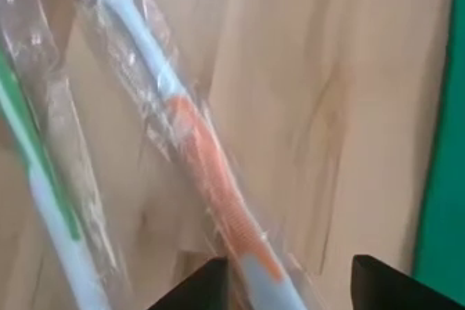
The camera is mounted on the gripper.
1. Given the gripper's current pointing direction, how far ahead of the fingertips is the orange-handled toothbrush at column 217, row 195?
2.8 centimeters.
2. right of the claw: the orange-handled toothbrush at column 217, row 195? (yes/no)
No.
